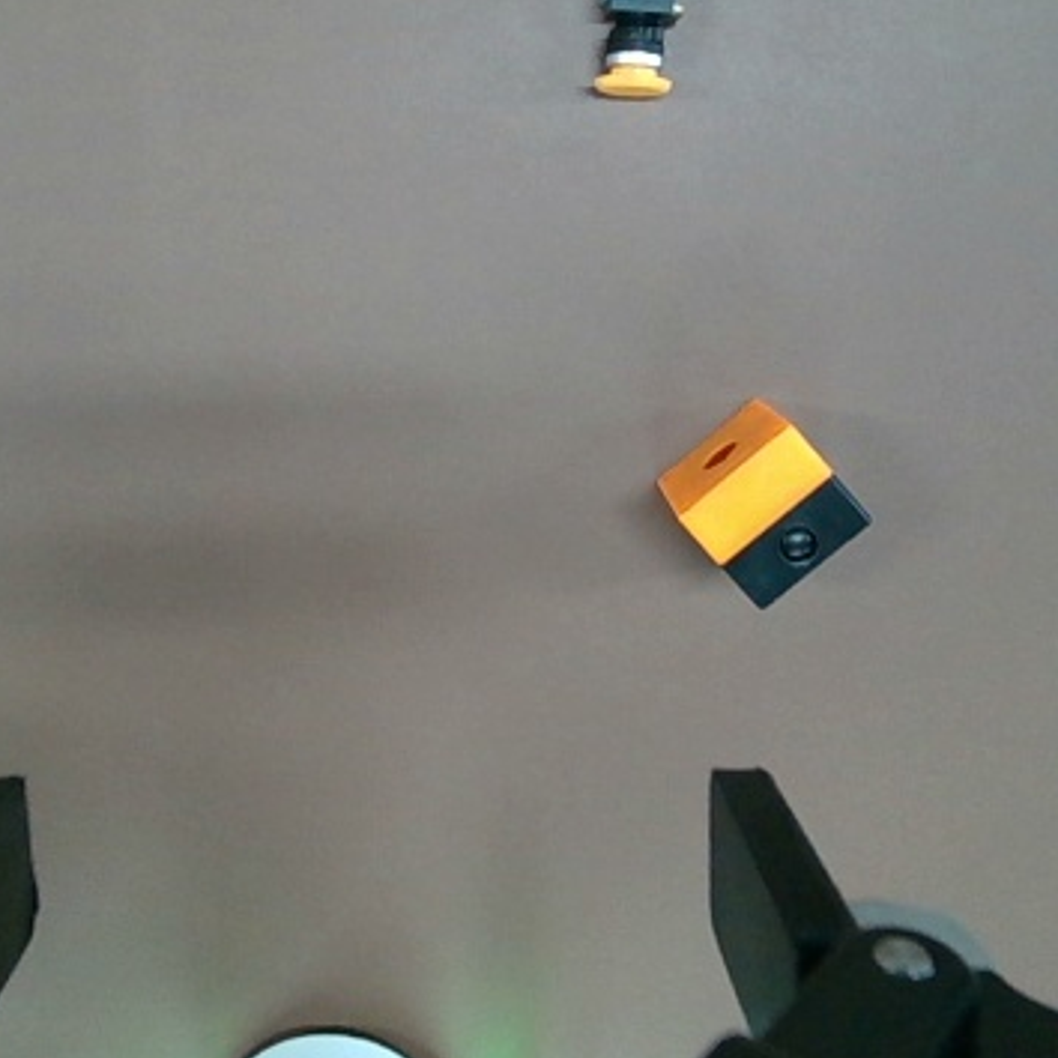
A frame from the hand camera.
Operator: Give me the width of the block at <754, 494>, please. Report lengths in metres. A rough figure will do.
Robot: 0.07 m
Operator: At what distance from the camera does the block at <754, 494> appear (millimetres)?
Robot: 560 mm
